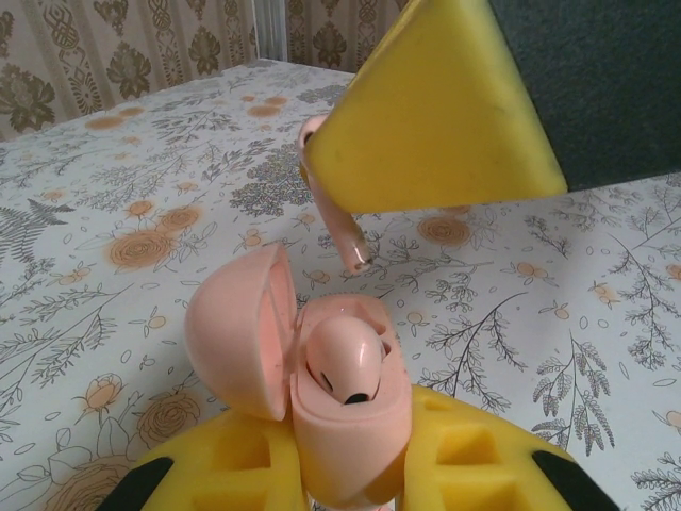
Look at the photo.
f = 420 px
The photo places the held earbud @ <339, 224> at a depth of 84 mm.
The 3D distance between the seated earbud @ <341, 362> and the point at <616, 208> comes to 369 mm.
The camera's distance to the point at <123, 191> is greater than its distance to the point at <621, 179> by 292 mm.
